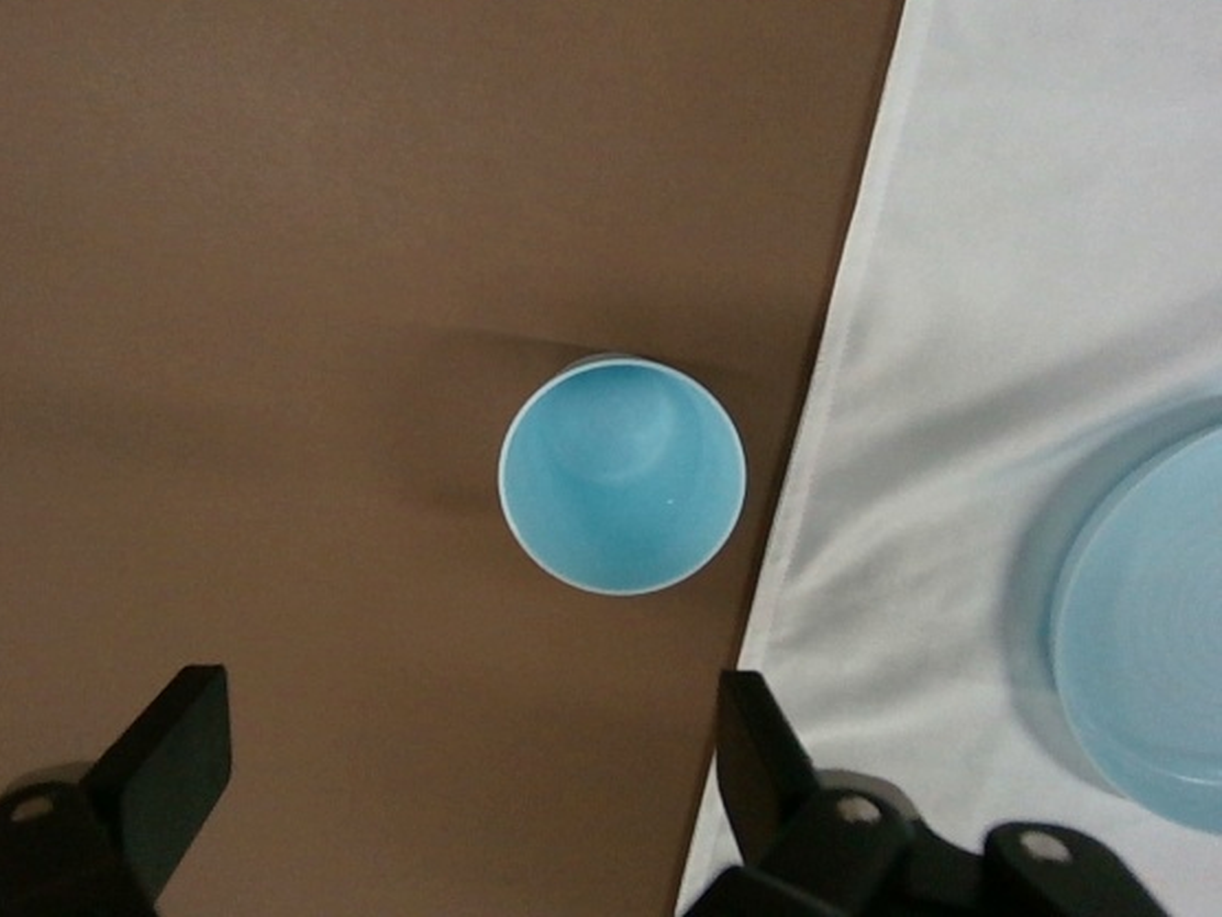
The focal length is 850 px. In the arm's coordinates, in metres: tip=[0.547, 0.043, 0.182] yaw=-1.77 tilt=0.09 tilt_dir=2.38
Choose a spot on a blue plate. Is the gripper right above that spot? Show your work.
Blue plate: at (1137, 614)
Going straight down, the gripper lands at: (510, 533)
Error right in the picture: about 0.252 m
Error up in the picture: about -0.060 m
Picture right, in the arm's axes = (cos(yaw), sin(yaw)) = (cos(-1.77), sin(-1.77)) = (-0.198, -0.980)
Picture up, in the arm's axes = (-sin(yaw), cos(yaw)) = (0.980, -0.198)
Move = error right * picture right + error up * picture up = 0.252 * (-0.198, -0.980) + (-0.060) * (0.980, -0.198) = (-0.109, -0.235) m
Target = tip + move = (0.547, 0.043) + (-0.109, -0.235) = (0.438, -0.192) m
Length of the move = sqrt((-0.109)^2 + (-0.235)^2) = 0.259 m
Lined up (within 0.02 m)? 0.259 >= 0.02, so no
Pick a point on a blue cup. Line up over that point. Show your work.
Blue cup: at (623, 478)
Going straight down, the gripper lands at: (510, 533)
Error right in the picture: about 0.041 m
Error up in the picture: about -0.001 m
Picture right, in the arm's axes = (cos(yaw), sin(yaw)) = (cos(-1.77), sin(-1.77)) = (-0.198, -0.980)
Picture up, in the arm's axes = (-sin(yaw), cos(yaw)) = (0.980, -0.198)
Move = error right * picture right + error up * picture up = 0.041 * (-0.198, -0.980) + (-0.001) * (0.980, -0.198) = (-0.009, -0.040) m
Target = tip + move = (0.547, 0.043) + (-0.009, -0.040) = (0.538, 0.003) m
Length of the move = sqrt((-0.009)^2 + (-0.040)^2) = 0.041 m
Lined up already (within 0.02 m)? 0.041 >= 0.02, so no
